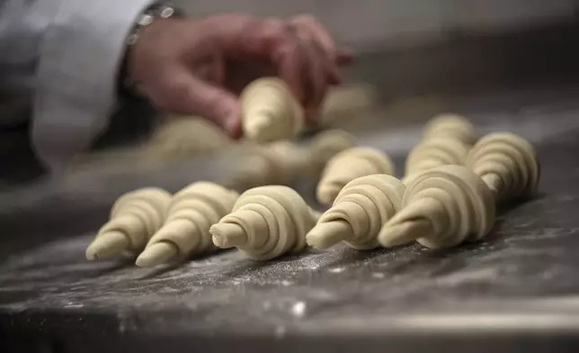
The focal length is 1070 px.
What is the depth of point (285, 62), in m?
0.953
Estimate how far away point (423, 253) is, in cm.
64.2
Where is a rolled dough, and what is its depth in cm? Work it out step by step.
Position in the image: (266, 223)
Endpoints: (213, 235), (316, 212)
Apparent span = √((316 − 213)² + (235 − 212)²) = 106 px
Physical span ≈ 6.8 cm
Depth = focal length × physical span / apparent span = 1070 × 6.8 / 106 = 68.6 cm
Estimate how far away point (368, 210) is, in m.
0.653
